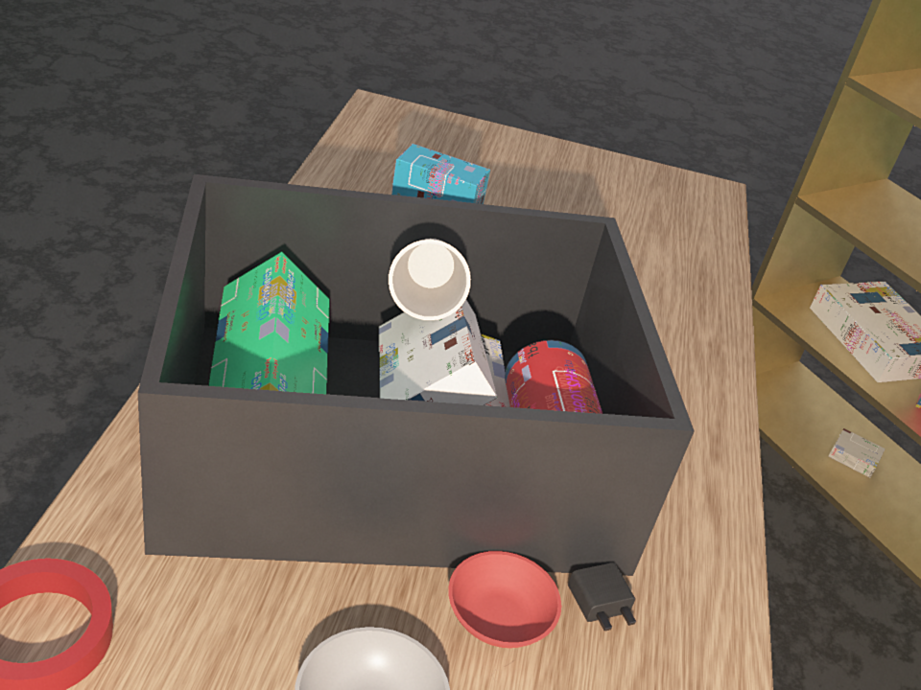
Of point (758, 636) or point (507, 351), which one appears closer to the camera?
point (758, 636)

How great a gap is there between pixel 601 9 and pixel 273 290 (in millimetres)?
3439

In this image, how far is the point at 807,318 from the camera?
1.980 m

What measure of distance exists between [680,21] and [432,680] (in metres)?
3.749

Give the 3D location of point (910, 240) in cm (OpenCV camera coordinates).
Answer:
(80.6, -18.8, 179.8)

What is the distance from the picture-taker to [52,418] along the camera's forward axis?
1783 mm

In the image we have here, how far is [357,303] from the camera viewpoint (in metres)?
1.006

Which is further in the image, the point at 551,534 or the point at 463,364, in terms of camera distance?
the point at 551,534

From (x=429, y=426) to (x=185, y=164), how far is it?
6.554 ft

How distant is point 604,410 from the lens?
924mm

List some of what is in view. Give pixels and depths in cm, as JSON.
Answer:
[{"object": "cup", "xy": [429, 280], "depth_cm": 93.9}, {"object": "box", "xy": [435, 359], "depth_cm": 79.8}]

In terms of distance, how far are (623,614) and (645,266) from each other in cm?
54.9

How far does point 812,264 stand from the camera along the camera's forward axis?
2040 millimetres

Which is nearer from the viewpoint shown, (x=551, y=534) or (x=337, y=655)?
(x=337, y=655)

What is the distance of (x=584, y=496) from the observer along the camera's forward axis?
0.784 meters

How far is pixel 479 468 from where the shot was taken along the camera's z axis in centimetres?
75.5

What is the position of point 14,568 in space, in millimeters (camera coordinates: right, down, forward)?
(-323, 162, 729)

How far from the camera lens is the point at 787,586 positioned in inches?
69.21
